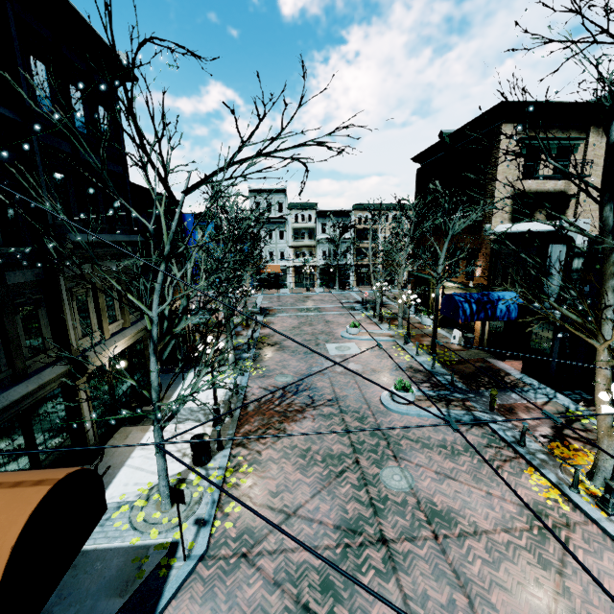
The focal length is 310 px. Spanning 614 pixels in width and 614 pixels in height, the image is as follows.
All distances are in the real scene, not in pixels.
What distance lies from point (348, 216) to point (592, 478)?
3961 centimetres

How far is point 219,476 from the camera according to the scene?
9516 millimetres

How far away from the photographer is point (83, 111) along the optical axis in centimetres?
1069

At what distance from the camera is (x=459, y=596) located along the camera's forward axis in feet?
21.0

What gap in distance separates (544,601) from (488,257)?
53.1ft

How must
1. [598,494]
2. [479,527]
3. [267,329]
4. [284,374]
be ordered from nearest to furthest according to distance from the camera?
[479,527] < [598,494] < [284,374] < [267,329]

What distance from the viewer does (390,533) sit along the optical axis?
7.76 m

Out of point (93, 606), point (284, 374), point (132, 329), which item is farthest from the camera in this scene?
point (284, 374)

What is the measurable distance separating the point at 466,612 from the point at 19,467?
11.0 meters

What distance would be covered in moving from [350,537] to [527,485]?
224 inches

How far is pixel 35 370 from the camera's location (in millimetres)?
8539

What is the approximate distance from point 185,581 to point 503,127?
74.9 feet

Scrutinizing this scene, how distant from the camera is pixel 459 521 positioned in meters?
8.06

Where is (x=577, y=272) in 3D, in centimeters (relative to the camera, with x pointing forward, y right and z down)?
(1340, 1179, -149)

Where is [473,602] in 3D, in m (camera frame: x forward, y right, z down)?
(6.29, 3.41, 6.04)

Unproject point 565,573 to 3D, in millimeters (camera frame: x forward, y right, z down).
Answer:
(6781, 5711, 5881)

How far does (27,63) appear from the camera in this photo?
8.32 meters

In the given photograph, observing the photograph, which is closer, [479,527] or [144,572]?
[144,572]

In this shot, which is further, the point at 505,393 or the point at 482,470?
the point at 505,393

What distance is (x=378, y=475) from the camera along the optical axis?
381 inches

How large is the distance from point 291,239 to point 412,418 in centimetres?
3564

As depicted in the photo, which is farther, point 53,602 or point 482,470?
point 482,470

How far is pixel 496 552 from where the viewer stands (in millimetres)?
7262
